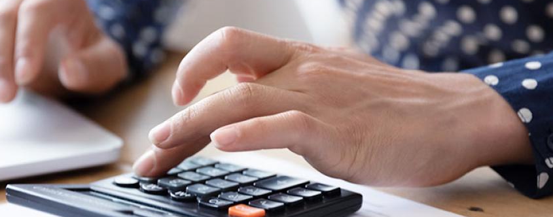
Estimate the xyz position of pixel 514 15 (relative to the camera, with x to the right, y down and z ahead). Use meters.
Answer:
(0.22, -0.09, 0.80)

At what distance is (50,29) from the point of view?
75 centimetres

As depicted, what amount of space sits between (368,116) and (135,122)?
0.92ft

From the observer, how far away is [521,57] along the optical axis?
2.86 ft

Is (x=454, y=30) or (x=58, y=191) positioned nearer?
(x=58, y=191)

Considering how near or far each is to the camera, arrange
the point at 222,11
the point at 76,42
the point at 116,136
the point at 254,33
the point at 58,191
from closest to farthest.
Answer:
1. the point at 58,191
2. the point at 254,33
3. the point at 116,136
4. the point at 76,42
5. the point at 222,11

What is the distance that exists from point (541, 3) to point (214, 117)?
0.41 m

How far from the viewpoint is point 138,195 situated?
1.53ft

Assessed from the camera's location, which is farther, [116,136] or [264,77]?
[116,136]

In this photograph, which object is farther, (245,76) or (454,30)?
(454,30)

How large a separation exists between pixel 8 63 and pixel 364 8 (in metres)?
0.43

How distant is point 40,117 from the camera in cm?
69

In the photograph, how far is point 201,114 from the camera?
0.49 metres

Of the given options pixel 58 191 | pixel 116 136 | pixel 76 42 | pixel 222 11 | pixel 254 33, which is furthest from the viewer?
pixel 222 11

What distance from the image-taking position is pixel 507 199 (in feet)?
1.71

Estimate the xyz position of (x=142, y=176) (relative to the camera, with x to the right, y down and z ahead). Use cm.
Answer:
(-8, 4, 50)

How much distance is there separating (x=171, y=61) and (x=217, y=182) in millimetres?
516

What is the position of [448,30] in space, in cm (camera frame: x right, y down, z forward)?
(18, -8, 88)

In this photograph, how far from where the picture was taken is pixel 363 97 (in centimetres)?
53

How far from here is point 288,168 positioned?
0.57 meters

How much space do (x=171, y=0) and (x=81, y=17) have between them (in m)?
0.26

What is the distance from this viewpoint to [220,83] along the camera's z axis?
816mm

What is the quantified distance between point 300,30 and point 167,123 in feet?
6.28
